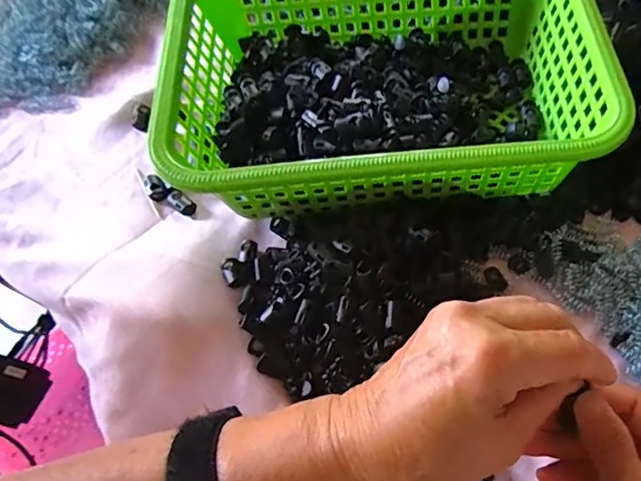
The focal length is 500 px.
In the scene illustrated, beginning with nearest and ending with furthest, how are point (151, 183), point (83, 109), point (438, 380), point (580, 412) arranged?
point (438, 380) < point (580, 412) < point (151, 183) < point (83, 109)

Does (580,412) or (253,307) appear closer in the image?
(580,412)

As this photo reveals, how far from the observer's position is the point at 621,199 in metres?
0.35

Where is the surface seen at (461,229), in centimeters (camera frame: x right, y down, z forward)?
(10.2, -0.8, 34.5)

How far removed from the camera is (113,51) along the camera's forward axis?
0.52 m

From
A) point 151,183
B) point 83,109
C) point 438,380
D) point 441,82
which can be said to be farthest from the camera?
point 83,109

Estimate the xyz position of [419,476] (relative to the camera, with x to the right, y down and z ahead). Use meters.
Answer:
(0.041, 0.098, 0.193)

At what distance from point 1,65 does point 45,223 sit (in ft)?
0.59

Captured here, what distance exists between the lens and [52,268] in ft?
1.30

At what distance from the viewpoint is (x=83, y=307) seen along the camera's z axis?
1.202 ft

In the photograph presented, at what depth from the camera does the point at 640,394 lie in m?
0.22

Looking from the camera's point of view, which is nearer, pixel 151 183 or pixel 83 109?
pixel 151 183

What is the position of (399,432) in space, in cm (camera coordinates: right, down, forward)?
(3.3, 8.0, 19.6)

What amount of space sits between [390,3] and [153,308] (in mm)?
304

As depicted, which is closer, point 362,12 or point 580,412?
point 580,412

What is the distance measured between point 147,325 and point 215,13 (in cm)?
24.9

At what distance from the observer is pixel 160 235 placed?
400 mm

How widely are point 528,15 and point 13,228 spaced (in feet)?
1.43

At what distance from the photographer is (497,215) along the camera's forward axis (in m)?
0.35

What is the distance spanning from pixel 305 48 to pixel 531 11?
0.19m

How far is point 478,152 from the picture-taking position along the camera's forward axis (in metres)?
0.29

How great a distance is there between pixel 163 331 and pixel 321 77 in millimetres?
214

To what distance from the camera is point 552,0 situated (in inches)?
15.22
